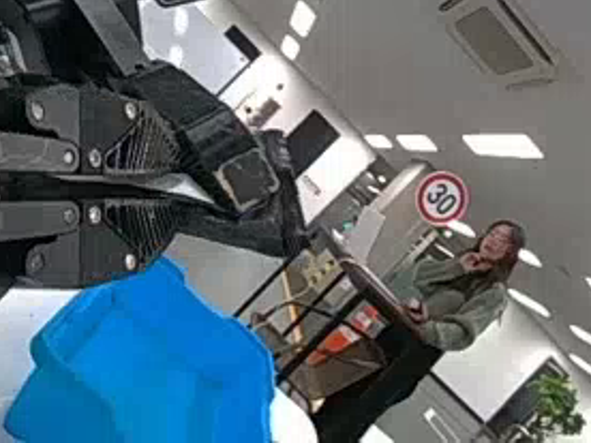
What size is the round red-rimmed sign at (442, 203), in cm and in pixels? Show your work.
Actual span ≈ 44.7 cm
Edge pixels: (442, 172), (442, 223)
Apparent span = 223 - 172 = 51 px
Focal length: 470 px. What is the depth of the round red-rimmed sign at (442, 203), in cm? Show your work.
Depth = focal length · actual span / apparent span = 470 · 44.7 / 51 = 411.9 cm
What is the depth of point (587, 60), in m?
2.686
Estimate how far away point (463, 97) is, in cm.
413.9
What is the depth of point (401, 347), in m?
2.080
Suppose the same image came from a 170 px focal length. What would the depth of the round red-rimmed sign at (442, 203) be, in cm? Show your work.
Depth = focal length · actual span / apparent span = 170 · 44.7 / 51 = 149.0 cm
